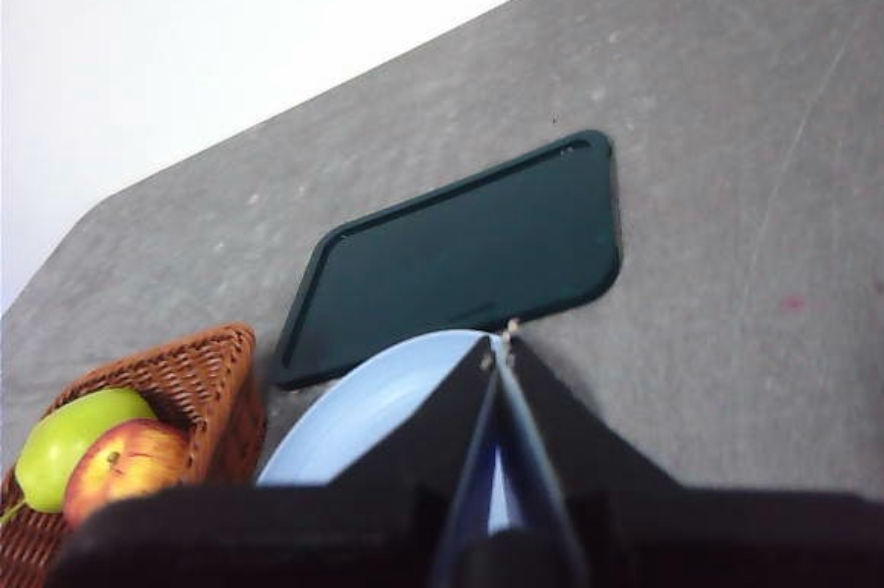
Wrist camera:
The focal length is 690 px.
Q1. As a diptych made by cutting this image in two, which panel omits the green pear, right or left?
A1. right

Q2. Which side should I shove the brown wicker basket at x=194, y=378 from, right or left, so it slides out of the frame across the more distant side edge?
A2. left

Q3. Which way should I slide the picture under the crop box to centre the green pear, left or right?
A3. right

